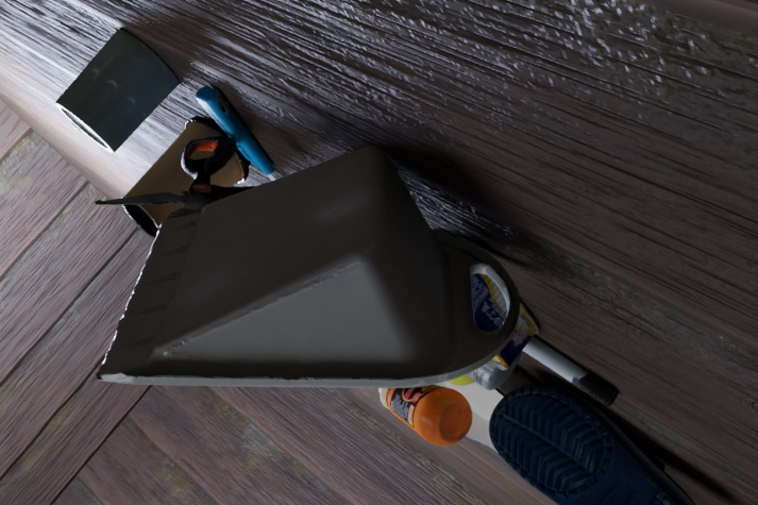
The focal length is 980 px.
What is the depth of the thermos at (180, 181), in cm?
109.1
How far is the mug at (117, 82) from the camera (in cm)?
104.1
